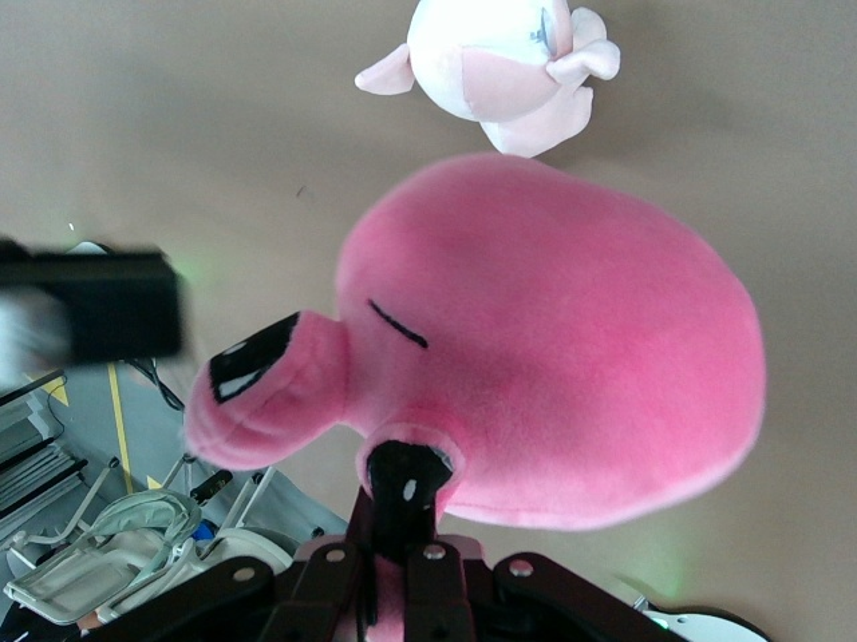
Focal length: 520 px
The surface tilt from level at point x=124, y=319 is 61°.
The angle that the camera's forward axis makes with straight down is 38°.
